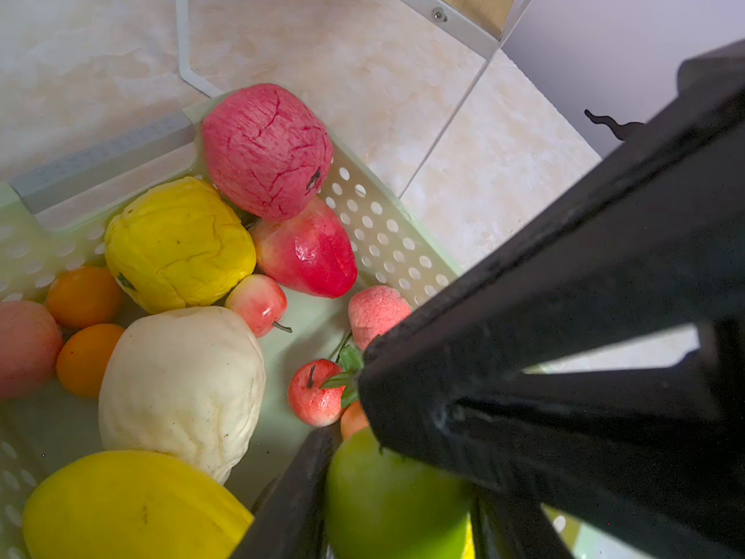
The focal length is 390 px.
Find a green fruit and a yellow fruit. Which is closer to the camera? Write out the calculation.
Green fruit: at (397, 506), depth ≈ 7.3 cm
Yellow fruit: at (178, 240), depth ≈ 20.1 cm
Compare the depths: 7.3 < 20.1
Closer: green fruit
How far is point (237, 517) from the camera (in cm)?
14.7
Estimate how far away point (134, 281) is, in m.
0.198
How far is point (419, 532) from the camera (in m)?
0.072
